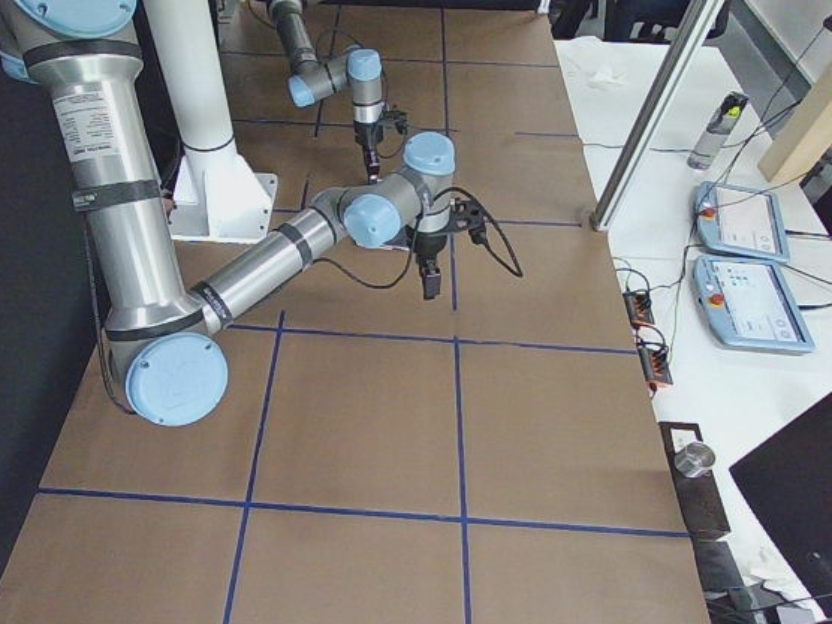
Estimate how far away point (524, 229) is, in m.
1.45
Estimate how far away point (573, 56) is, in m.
2.15
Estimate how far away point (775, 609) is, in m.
0.99
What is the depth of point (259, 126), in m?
1.71
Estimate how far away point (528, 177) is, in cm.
157.1
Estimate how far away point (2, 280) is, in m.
1.01
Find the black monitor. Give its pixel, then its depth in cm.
(786, 478), 88.6 cm
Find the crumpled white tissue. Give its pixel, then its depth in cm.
(605, 78), 203.6 cm
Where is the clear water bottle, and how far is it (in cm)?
(717, 129), 168.0 cm
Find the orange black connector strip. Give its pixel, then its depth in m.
(654, 362), 1.284 m
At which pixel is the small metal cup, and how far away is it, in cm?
(692, 460), 108.6 cm
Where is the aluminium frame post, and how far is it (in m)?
(698, 29), 1.020 m
